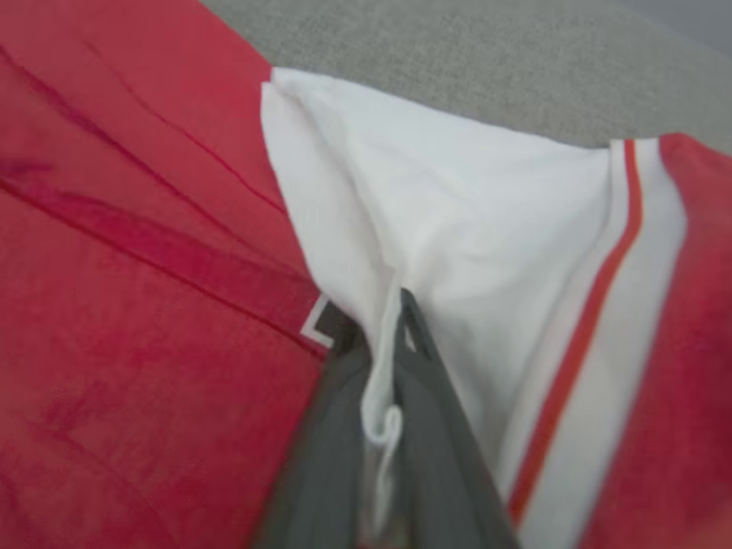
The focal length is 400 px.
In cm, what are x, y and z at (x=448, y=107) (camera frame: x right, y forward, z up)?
(3.2, 15.6, 6.6)

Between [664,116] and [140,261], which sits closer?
[140,261]

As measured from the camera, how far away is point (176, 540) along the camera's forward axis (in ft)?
0.313

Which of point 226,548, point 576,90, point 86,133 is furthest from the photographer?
point 576,90

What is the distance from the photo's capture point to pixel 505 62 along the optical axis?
0.172 meters

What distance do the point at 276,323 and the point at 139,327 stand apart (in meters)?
0.036

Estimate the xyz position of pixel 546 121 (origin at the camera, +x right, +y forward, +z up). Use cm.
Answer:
(7.6, 16.3, 6.5)

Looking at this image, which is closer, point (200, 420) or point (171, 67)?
point (200, 420)

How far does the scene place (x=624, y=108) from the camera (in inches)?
6.93

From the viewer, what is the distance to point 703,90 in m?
0.195

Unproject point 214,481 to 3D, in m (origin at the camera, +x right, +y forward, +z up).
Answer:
(-0.039, 0.101, -0.052)

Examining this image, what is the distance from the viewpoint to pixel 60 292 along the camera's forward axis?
10.9 centimetres

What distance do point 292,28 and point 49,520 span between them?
17.4cm

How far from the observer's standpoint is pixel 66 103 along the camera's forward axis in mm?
122

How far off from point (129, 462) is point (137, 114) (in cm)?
10.3

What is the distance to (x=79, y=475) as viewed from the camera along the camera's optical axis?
96 mm

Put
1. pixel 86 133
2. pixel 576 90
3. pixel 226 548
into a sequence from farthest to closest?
pixel 576 90, pixel 86 133, pixel 226 548

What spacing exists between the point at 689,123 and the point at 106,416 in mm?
260

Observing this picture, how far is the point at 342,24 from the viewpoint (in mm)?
163

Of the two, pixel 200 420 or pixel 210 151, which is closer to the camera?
pixel 200 420

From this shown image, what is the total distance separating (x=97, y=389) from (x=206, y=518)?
0.044m

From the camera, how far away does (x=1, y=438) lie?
0.317 ft
